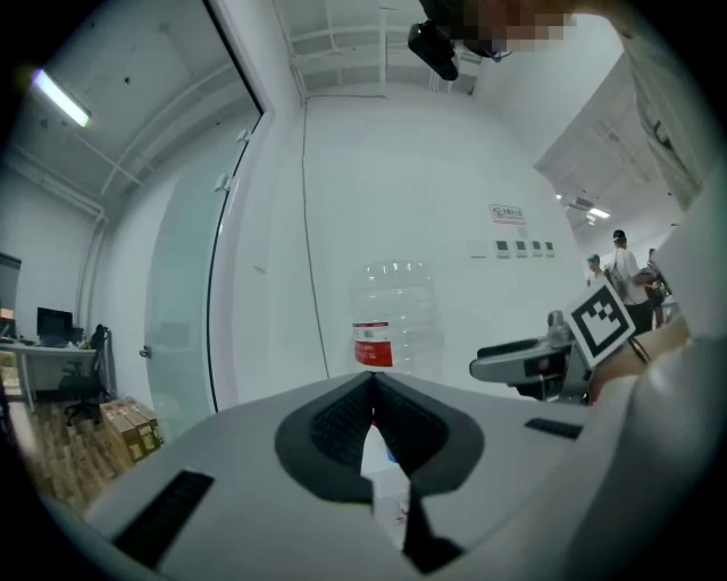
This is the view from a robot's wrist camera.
Query: Now find how far the point at (308, 371) is from the point at (248, 304).
A. 17.7 cm B. 36.6 cm
Result: B
Query: What is the true 3D distance from the bottle @ (394, 327) to the point at (302, 293)?
A. 90.1 cm B. 301.7 cm C. 164.8 cm D. 49.2 cm
Result: D
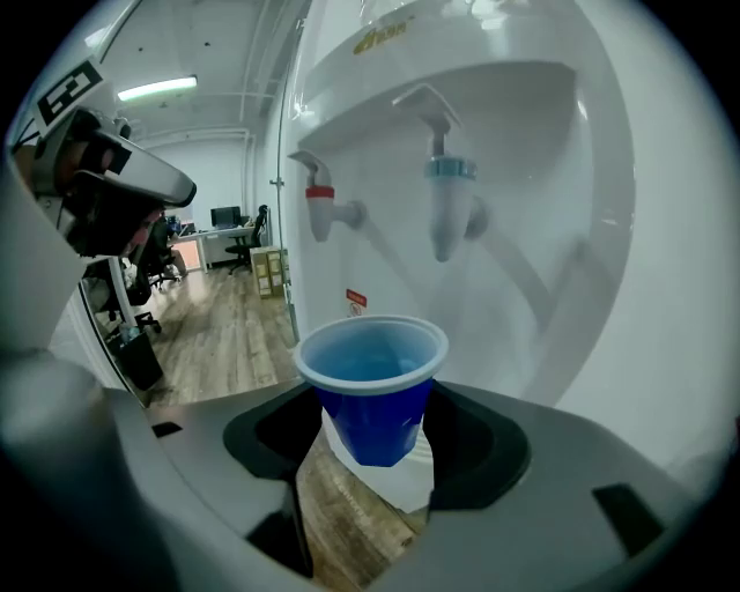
Query: Now find how far the point at (374, 269) is from the point at (215, 303).
A. 116.1 cm B. 206.1 cm C. 649.5 cm D. 365.9 cm
Result: B
Query: What is the true 3D distance from the point at (522, 308) to the point at (278, 280)?
A. 433.5 cm B. 285.7 cm C. 188.3 cm D. 124.1 cm
Result: C
